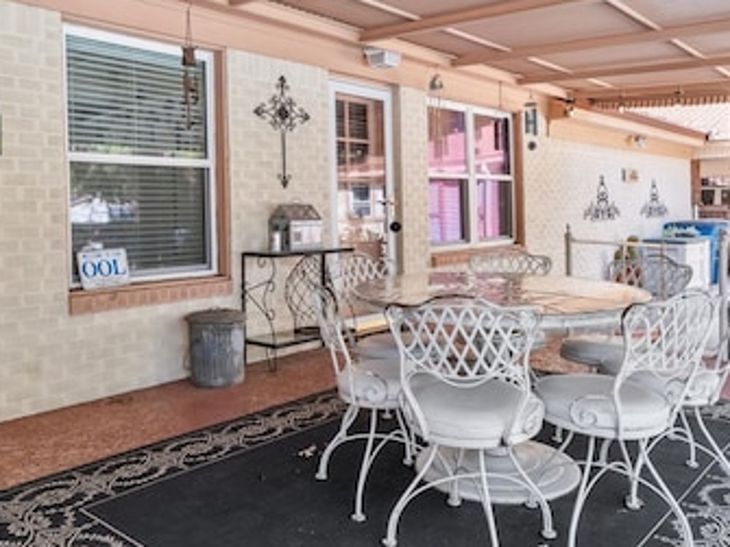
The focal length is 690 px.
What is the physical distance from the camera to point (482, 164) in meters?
8.12

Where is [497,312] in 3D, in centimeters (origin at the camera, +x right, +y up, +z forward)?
(48, -14, 251)

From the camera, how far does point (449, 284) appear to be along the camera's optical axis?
3.77 metres

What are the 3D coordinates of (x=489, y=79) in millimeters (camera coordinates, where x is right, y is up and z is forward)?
(1439, 2252, 7774)

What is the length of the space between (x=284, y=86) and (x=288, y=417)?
9.05 feet

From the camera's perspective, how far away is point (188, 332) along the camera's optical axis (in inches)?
197

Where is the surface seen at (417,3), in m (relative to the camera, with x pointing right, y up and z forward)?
(0.41, 2.12, 5.21)

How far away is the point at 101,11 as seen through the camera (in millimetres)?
4419

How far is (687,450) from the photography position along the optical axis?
359 cm

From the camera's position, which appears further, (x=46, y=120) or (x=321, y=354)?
(x=321, y=354)

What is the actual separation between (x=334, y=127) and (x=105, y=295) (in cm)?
254

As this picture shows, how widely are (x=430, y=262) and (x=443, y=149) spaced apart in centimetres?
133

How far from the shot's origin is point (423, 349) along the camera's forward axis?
8.68ft

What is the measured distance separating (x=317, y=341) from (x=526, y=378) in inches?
126

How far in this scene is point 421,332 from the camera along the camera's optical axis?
103 inches

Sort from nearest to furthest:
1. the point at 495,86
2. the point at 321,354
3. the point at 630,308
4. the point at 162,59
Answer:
the point at 630,308, the point at 162,59, the point at 321,354, the point at 495,86

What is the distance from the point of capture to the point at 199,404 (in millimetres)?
4485

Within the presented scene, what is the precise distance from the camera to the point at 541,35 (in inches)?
243

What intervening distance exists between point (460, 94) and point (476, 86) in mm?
326

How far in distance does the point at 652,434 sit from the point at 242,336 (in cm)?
305

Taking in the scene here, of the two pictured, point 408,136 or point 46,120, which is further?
point 408,136

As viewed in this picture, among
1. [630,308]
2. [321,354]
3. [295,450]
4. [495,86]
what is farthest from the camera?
[495,86]

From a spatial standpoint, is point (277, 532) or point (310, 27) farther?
point (310, 27)
